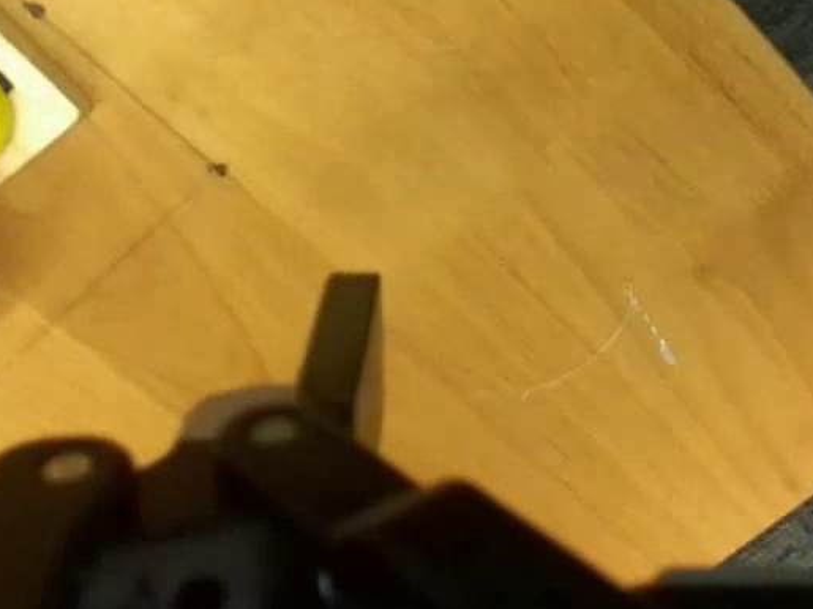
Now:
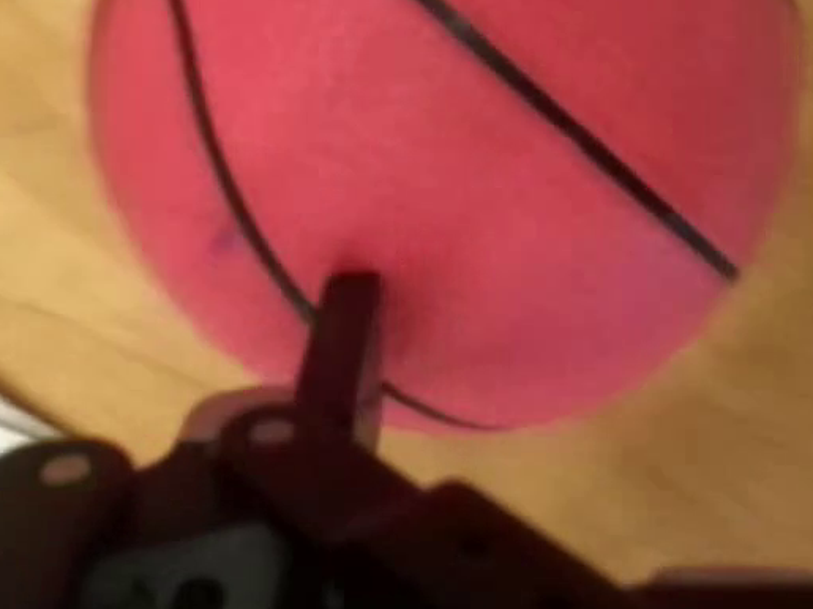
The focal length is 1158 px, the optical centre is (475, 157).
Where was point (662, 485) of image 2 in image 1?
out of view
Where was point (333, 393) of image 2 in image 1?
on the gripper
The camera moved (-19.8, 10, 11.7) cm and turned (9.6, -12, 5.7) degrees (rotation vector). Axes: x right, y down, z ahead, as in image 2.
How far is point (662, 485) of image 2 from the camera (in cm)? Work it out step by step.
Same point in image 1: out of view, so can't triangulate
Depth ≈ 28.0 cm
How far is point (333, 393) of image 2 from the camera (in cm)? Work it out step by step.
Same point in image 1: it moves with the camera, so can't triangulate
Depth ≈ 12.7 cm
